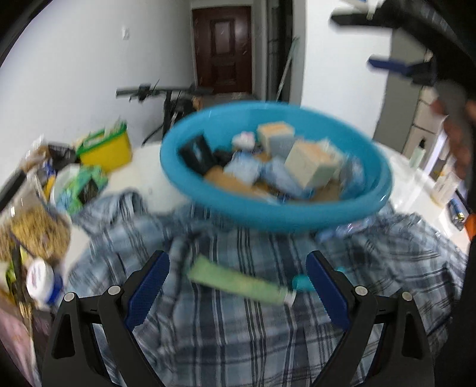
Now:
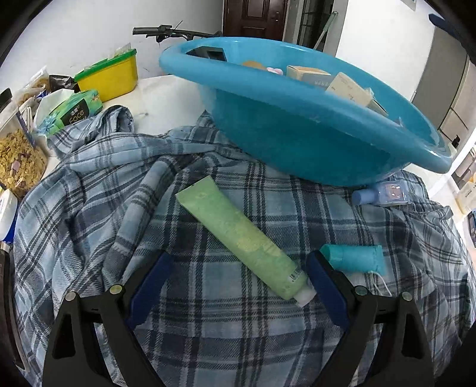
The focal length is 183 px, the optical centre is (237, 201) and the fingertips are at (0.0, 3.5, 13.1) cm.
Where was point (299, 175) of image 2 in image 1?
[274, 231]
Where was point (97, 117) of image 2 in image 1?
[113, 199]
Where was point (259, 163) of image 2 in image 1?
[245, 228]
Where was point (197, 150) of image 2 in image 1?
[201, 226]
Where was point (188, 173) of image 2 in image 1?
[198, 244]
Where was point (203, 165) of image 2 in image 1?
[207, 237]
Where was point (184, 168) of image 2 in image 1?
[194, 239]
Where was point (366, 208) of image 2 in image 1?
[328, 242]
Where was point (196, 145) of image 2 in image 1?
[199, 222]
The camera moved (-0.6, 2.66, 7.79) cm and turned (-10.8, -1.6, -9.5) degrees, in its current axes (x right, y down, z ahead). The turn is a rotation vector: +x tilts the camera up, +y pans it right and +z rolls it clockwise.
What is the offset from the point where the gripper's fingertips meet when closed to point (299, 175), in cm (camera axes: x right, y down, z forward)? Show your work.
Match in image 1: (274, 231)
Lens distortion: too large to triangulate
Depth by eye ≈ 15.2 cm
Right of the camera ≈ 5.4 cm
Down from the camera ≈ -2.2 cm
From the fingertips = (right, down, depth) - fingertips = (5.4, -2.2, 15.2) - (0.0, 3.5, 13.1) = (5.4, -5.7, 2.1) cm
Would the fingertips close on that exact spot? no
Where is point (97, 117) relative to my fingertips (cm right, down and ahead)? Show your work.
Match in image 1: (113, 199)
Lens distortion: too large to triangulate
Depth by eye ≈ 16.4 cm
Right of the camera ≈ -18.0 cm
Down from the camera ≈ -10.7 cm
From the fingertips = (right, down, depth) - fingertips = (-18.0, -10.7, 16.4) - (0.0, 3.5, 13.1) = (-18.0, -14.2, 3.3) cm
Would the fingertips close on that exact spot? no
